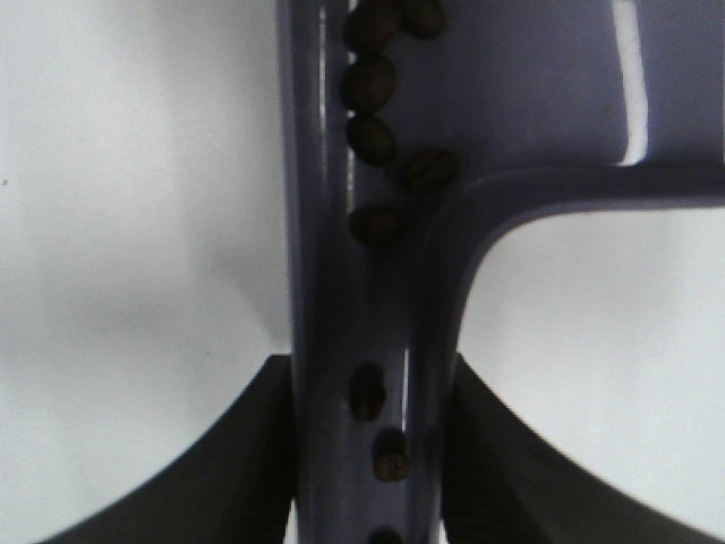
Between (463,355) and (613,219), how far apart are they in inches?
2.22

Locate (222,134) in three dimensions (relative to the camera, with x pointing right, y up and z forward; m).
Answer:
(-0.032, 0.027, 0.132)

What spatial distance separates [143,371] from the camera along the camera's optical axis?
0.14 metres

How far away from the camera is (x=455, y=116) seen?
11.8 centimetres

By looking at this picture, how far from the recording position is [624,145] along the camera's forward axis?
0.418 feet

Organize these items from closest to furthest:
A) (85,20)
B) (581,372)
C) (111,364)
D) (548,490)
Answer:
1. (548,490)
2. (85,20)
3. (111,364)
4. (581,372)

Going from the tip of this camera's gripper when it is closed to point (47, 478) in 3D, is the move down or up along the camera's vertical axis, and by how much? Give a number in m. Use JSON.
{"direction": "down", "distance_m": 0.029}

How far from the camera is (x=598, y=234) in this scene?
0.16 m

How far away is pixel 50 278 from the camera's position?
0.439 feet

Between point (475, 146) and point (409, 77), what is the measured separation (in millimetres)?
21

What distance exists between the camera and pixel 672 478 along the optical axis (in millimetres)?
188

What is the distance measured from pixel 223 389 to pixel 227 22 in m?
0.09

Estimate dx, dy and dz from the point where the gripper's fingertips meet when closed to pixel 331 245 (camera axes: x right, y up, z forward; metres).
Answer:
(-0.006, 0.032, 0.001)

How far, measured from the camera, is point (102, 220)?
5.21 inches

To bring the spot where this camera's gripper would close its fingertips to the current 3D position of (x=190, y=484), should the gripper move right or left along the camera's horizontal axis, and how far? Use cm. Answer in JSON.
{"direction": "left", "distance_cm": 2.1}

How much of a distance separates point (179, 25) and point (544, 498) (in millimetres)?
115

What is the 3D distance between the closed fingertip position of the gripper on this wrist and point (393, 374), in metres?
0.01

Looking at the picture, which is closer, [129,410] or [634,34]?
[634,34]

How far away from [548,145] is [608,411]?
9.7cm

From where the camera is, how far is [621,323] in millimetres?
167

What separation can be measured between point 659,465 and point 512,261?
9.3 cm

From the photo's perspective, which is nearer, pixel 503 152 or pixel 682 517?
pixel 503 152

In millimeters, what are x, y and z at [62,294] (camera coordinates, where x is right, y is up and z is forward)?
(-71, -11, 135)

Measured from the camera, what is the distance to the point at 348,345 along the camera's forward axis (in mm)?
128

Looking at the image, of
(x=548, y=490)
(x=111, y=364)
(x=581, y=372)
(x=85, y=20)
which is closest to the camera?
(x=548, y=490)

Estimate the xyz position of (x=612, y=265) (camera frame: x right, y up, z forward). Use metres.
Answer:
(0.072, -0.005, 0.161)
